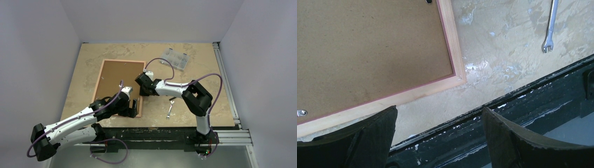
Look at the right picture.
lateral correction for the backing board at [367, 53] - left
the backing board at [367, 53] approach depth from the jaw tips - 0.069 m
